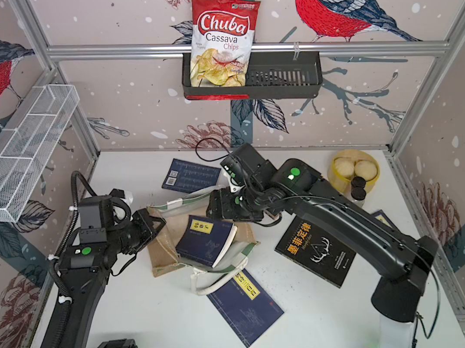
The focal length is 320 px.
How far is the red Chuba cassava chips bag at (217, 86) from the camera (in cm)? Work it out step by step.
Opposite edges: (191, 86), (243, 86)
Actual size ≈ 15.0 cm
Size in the image = 243 − 191 = 52 px
Depth = focal length × actual size ÷ size in the image = 320 × 15.0 ÷ 52 = 92.3 cm
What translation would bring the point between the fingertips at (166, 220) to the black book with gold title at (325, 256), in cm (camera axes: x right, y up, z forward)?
44.0, -12.6, 13.5
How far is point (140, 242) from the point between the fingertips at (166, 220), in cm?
10.7
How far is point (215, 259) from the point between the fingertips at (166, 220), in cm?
16.6
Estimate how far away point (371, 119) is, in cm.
118.0
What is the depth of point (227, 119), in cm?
117.7
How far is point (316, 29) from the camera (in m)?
0.938
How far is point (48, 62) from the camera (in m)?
0.950
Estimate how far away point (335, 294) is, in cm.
88.2
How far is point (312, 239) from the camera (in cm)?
96.9
